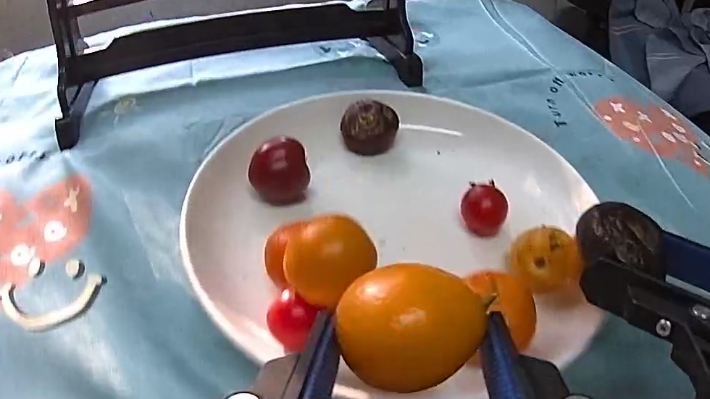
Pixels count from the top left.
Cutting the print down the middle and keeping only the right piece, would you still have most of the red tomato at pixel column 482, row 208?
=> yes
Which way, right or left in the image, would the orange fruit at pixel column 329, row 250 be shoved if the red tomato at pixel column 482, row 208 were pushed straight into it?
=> left
